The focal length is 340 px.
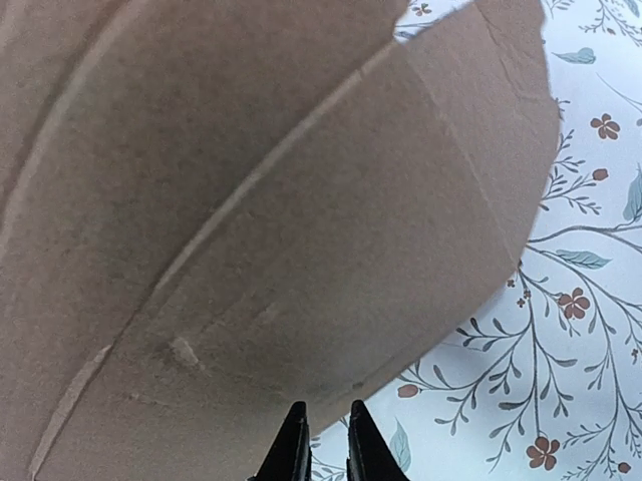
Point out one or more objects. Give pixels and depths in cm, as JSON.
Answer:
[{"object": "curved creased panel", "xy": [281, 220], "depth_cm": 6.7}]

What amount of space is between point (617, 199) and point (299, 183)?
16.3cm

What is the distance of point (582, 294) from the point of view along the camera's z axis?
0.417 ft

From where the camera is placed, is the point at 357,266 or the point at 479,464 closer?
the point at 357,266

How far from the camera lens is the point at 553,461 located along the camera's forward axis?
0.11 m

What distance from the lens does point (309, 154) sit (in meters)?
0.06

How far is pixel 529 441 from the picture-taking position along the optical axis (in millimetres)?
122

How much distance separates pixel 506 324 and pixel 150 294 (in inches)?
5.80

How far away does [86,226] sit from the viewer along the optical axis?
0.05 m

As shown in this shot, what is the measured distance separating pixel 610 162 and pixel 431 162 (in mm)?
135

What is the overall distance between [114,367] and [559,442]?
0.18 metres

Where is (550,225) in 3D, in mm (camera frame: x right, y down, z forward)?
(110, -6, 140)

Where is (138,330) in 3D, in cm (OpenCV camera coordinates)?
(-3.9, 2.0, 6.4)

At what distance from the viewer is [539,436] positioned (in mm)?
120

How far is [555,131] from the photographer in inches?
5.69

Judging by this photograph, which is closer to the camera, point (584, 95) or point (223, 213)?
point (223, 213)

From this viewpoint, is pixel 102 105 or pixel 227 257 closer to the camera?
pixel 102 105

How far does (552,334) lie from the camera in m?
0.13
